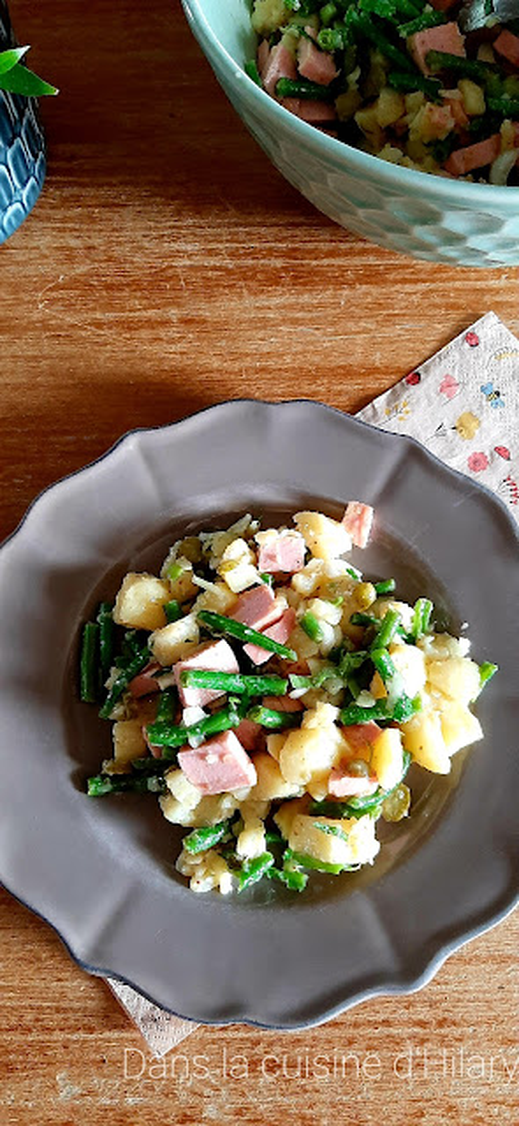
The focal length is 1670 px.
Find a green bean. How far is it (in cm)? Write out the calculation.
Location: (234, 683)
Edges: (180, 676), (285, 688)
Size in the image = √((285 − 180)² + (688 − 676)²) = 106 px
Real size ≈ 4.3 cm
Distance = focal length × real size / size in the image = 1670 × 4.3 / 106 = 67.7 cm
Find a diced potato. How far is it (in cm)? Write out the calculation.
Location: (333, 843)
Edges: (289, 833), (379, 845)
Size in the image = √((379 − 289)² + (845 − 833)²) = 91 px
Real size ≈ 3.6 cm
Distance = focal length × real size / size in the image = 1670 × 3.6 / 91 = 66.1 cm
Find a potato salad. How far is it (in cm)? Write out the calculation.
Location: (275, 699)
Edges: (81, 674), (479, 723)
Size in the image = √((479 − 81)² + (723 − 674)²) = 401 px
Real size ≈ 16.4 cm
Distance = focal length × real size / size in the image = 1670 × 16.4 / 401 = 68.3 cm
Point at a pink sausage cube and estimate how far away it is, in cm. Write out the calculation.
Location: (219, 766)
Edges: (178, 760), (254, 767)
Size in the image = √((254 − 178)² + (767 − 760)²) = 76 px
Real size ≈ 3.0 cm
Distance = focal length × real size / size in the image = 1670 × 3.0 / 76 = 65.9 cm
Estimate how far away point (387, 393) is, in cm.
75.5
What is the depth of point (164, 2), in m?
0.79
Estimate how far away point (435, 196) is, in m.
0.63
